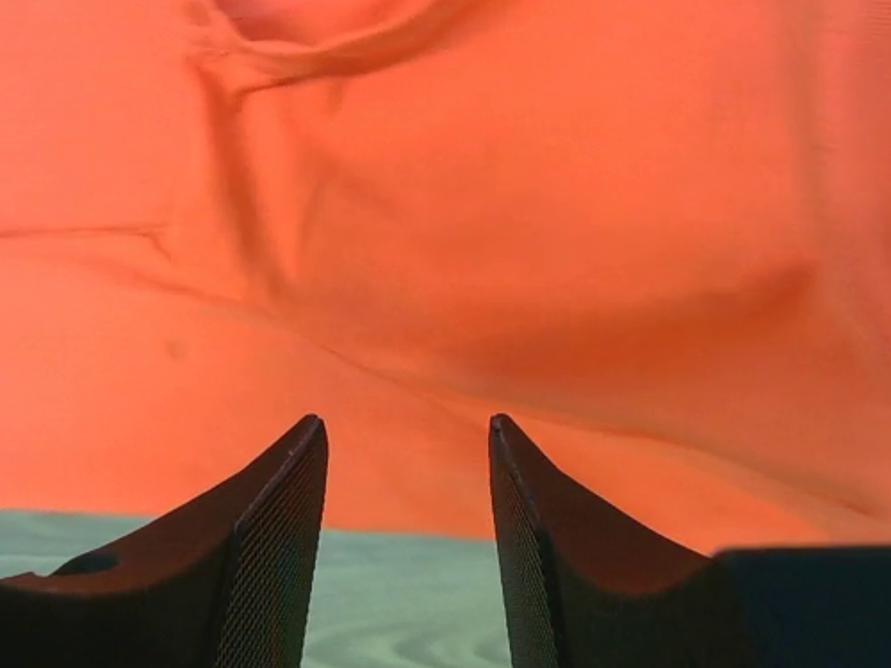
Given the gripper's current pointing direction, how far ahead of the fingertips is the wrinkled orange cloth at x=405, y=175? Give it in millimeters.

around 87 mm

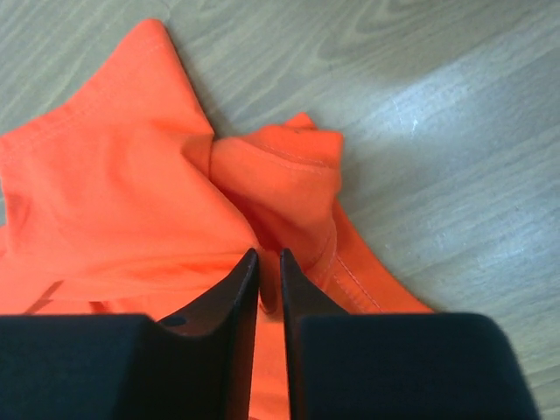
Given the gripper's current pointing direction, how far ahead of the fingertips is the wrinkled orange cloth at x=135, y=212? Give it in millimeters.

around 44 mm

